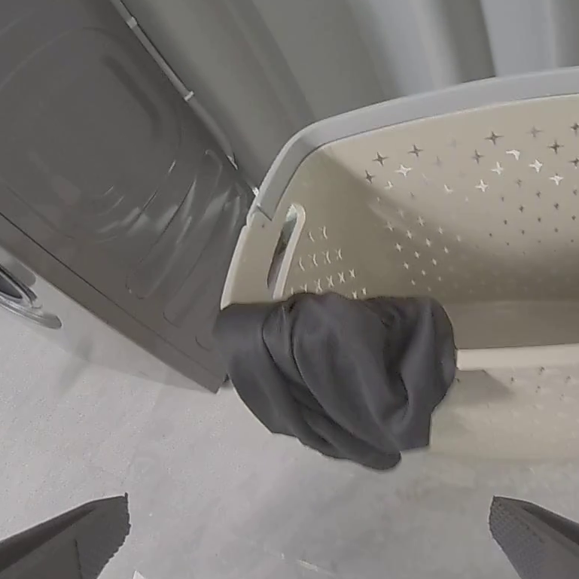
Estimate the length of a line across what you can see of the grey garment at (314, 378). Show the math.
Physical size ≈ 14.8 cm
Endpoints: (230, 375), (449, 385)
Apparent size = √((449 − 230)² + (385 − 375)²) = 219 px
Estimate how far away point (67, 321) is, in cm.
60.4
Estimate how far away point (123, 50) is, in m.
0.506
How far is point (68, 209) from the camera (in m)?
0.462
